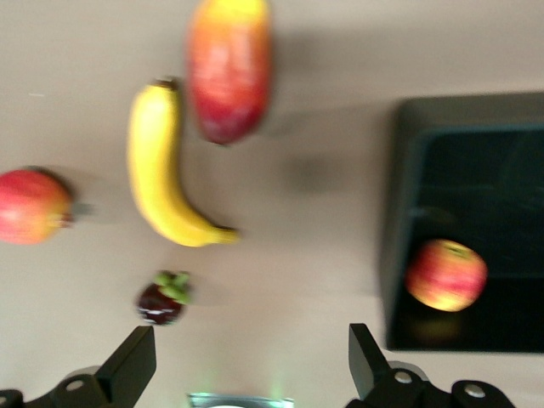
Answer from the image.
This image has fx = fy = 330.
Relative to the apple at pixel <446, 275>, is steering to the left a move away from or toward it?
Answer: away from
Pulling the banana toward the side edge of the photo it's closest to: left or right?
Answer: left
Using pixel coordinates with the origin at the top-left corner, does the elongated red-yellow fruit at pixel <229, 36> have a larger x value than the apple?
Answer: no
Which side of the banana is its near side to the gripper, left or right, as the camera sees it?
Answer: right
